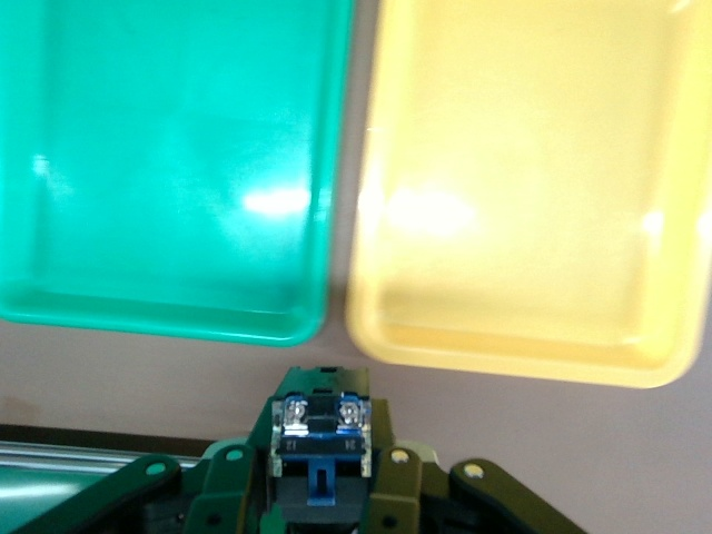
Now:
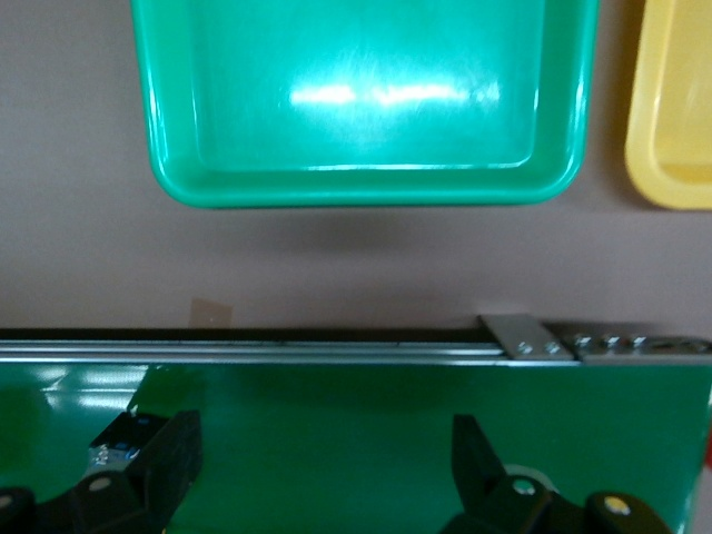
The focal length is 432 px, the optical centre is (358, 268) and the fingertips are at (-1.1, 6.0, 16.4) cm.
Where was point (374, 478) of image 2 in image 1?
out of view
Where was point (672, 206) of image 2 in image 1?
[383, 358]
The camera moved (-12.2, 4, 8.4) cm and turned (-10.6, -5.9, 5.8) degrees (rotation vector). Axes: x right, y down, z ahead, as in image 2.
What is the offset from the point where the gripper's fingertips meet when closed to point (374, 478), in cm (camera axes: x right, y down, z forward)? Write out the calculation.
Match in image 1: out of view, so can't triangulate
Estimated depth ≈ 24.5 cm
Right of the camera = (x − centre x) × depth ÷ focal length = (374 − 358) × 24.5 ÷ 432 = 0.9 cm
Down from the camera = (y − centre y) × depth ÷ focal length = (478 − 268) × 24.5 ÷ 432 = 11.9 cm
From the fingertips = (right, down, depth) − fingertips = (0.9, 11.9, 24.5) − (-1.1, 6.0, 16.4) = (2.0, 5.9, 8.1) cm
Is that point where the fingertips would close? no
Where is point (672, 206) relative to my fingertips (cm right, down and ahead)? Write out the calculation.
Match in image 1: (383, 358)
Lens distortion: small
Without the rotation = (383, 358) rotated by (10.6, 5.9, -5.8) degrees = (432, 272)
Shift in x = 432 − 672 = -240 px
Pixels from centre = 432 − 358 = 74 px
Depth = (focal length × move right − pixels from centre × move ahead) ÷ shift = (432 × (-12.2) − 74 × 8.4) ÷ (-240) = (-5270.4 − 621.6) ÷ (-240) = -5892 ÷ (-240) = 24.6 cm
Right of the camera ≈ 18.1 cm
Down from the camera ≈ -3.6 cm
From the fingertips = (right, down, depth) − fingertips = (18.1, -3.6, 24.6) − (-1.1, 6.0, 16.4) = (19.2, -9.6, 8.2) cm
Is that point where the fingertips would close? no
